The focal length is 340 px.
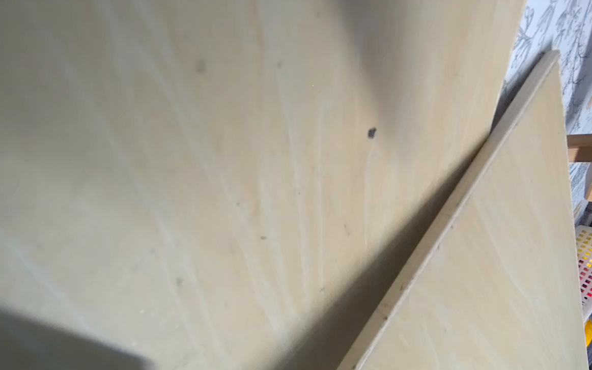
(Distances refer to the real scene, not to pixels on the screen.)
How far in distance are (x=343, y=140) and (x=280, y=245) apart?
0.117 feet

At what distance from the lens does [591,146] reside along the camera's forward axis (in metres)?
0.254

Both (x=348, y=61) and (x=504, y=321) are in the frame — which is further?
(x=504, y=321)

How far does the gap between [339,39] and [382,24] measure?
0.59 inches

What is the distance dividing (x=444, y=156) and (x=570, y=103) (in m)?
0.203

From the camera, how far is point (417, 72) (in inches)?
4.43

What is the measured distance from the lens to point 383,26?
9.5cm

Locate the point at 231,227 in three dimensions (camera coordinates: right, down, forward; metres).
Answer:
(-0.016, 0.011, 0.092)

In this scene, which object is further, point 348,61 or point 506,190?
point 506,190

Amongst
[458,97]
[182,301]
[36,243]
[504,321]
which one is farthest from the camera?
[504,321]

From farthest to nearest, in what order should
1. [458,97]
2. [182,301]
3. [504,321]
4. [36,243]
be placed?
[504,321], [458,97], [182,301], [36,243]

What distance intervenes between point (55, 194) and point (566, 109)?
33.6 centimetres

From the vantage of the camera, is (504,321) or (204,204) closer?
(204,204)

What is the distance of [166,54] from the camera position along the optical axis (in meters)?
0.069

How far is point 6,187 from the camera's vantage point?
63mm

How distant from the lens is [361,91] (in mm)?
100

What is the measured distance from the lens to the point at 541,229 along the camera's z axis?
0.683 ft

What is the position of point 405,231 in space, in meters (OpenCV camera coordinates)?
(0.053, 0.021, 0.158)

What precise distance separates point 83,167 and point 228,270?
43 millimetres

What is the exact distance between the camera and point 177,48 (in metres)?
0.070

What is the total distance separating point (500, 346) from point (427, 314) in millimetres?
93

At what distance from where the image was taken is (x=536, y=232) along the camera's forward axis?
20.4 cm

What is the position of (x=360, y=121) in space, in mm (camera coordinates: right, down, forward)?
(20, -17, 106)
